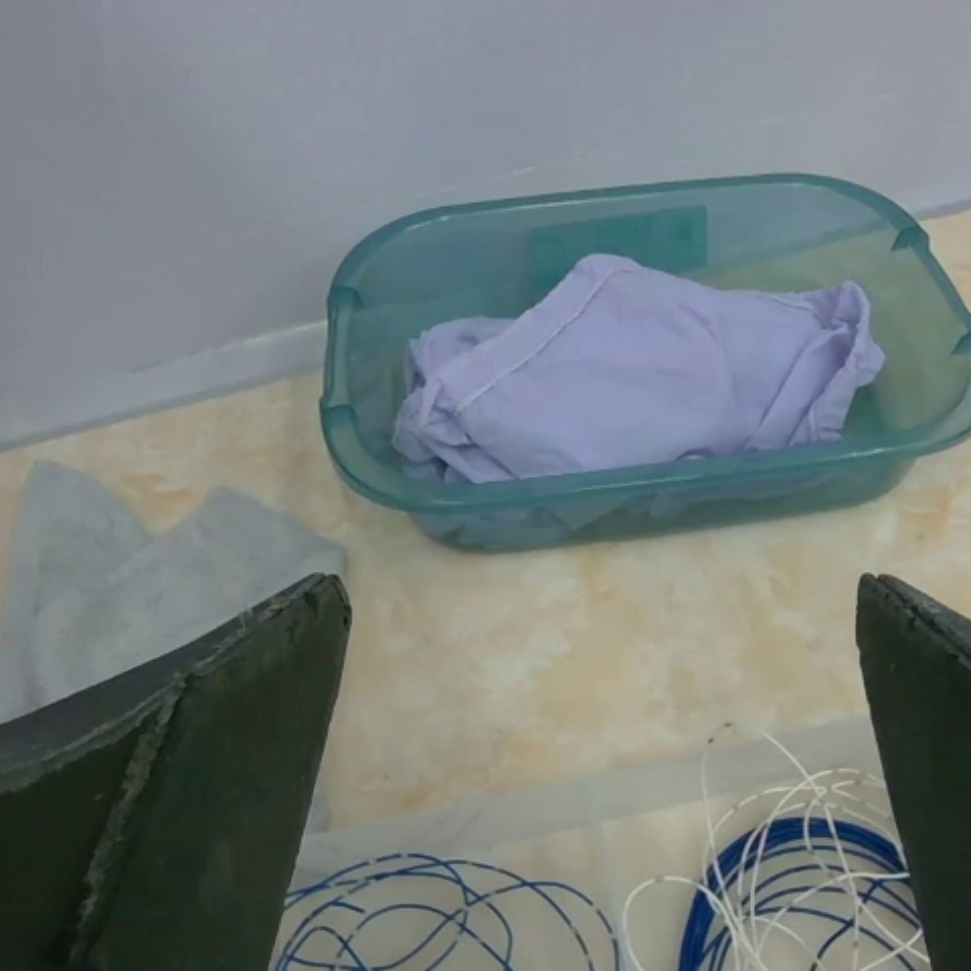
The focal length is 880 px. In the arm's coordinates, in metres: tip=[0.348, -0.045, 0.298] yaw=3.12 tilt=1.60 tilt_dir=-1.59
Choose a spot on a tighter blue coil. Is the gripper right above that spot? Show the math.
Tighter blue coil: pixel (793, 830)
Going straight down, the gripper lands: below the image
Offset right in the image: about 0.071 m
Offset up in the image: about 0.063 m
Image right, in the arm's axes = (cos(yaw), sin(yaw)) = (cos(3.12), sin(3.12)) = (-1.000, 0.022)
Image up, in the arm's axes = (-sin(yaw), cos(yaw)) = (-0.022, -1.000)
Move = offset right * image right + offset up * image up = 0.071 * (-1.000, 0.022) + 0.063 * (-0.022, -1.000) = (-0.072, -0.061) m
Goal = tip + move = (0.348, -0.045) + (-0.072, -0.061) = (0.276, -0.106) m
Length of the move = sqrt((-0.072)^2 + (-0.061)^2) = 0.094 m
Lined up (within 0.02 m)? 0.094 >= 0.02, so no
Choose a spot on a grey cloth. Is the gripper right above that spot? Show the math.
Grey cloth: pixel (112, 587)
Going straight down, the gripper lands: below the image
Offset right in the image: about -0.278 m
Offset up in the image: about 0.186 m
Image right, in the arm's axes = (cos(yaw), sin(yaw)) = (cos(3.12), sin(3.12)) = (-1.000, 0.022)
Image up, in the arm's axes = (-sin(yaw), cos(yaw)) = (-0.022, -1.000)
Move = offset right * image right + offset up * image up = -0.278 * (-1.000, 0.022) + 0.186 * (-0.022, -1.000) = (0.274, -0.192) m
Goal = tip + move = (0.348, -0.045) + (0.274, -0.192) = (0.622, -0.237) m
Length of the move = sqrt(0.274^2 + (-0.192)^2) = 0.335 m
Lined up (within 0.02 m)? 0.335 >= 0.02, so no
